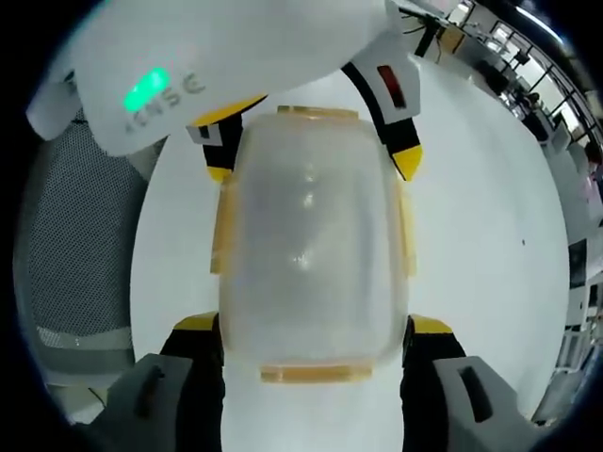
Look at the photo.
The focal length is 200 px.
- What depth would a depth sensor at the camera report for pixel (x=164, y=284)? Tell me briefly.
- Pixel (x=164, y=284) sits about 160 millimeters away.
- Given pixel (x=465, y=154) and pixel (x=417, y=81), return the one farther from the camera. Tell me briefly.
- Farther: pixel (x=465, y=154)
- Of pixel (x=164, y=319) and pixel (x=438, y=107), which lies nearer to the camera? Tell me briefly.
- Pixel (x=164, y=319) is closer to the camera.
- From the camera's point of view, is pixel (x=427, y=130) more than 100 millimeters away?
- Yes.
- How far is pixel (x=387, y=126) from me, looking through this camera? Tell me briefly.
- It's roughly 90 millimeters from the lens.
